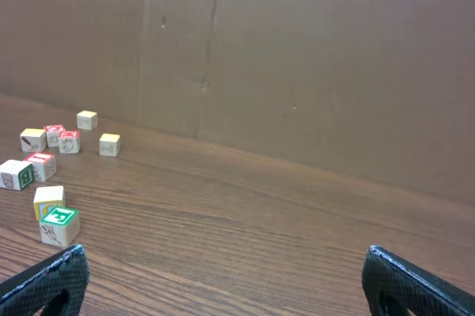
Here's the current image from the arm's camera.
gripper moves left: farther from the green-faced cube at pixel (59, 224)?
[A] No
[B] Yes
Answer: A
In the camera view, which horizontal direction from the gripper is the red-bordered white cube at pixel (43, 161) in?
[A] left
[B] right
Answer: A
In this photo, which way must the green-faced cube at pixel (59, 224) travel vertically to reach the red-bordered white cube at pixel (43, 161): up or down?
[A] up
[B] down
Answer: A
